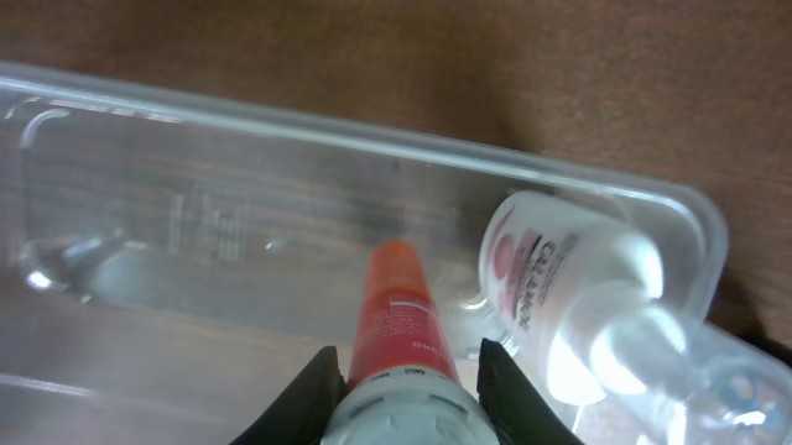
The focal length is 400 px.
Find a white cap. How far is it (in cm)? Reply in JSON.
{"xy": [405, 409], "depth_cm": 6.8}
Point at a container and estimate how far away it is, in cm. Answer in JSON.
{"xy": [235, 199], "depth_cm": 22.0}
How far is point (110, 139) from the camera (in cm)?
21.4
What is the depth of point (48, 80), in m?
0.209
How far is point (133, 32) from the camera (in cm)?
20.4
